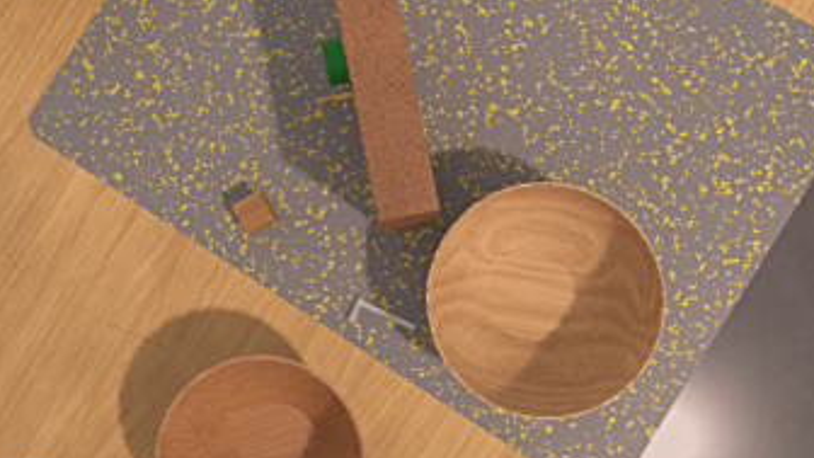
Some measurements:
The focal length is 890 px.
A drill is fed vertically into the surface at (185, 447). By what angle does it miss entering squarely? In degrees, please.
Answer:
About 63°
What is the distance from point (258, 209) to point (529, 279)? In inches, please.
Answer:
About 6.5 inches
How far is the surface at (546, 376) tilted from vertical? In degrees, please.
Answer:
About 41°
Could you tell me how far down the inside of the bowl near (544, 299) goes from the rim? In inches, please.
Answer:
About 2.3 inches
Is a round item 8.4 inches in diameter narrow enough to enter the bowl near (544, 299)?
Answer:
No
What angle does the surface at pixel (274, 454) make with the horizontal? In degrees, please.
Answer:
About 0°
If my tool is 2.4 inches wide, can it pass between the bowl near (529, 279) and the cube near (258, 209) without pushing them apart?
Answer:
Yes
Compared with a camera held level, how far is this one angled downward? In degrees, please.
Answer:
About 86°
